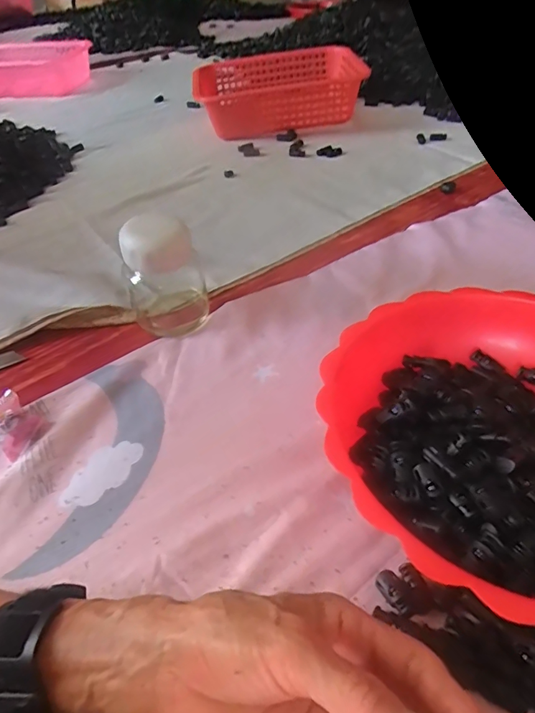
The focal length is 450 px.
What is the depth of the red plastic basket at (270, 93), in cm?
84.1
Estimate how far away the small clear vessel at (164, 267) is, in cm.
43.8
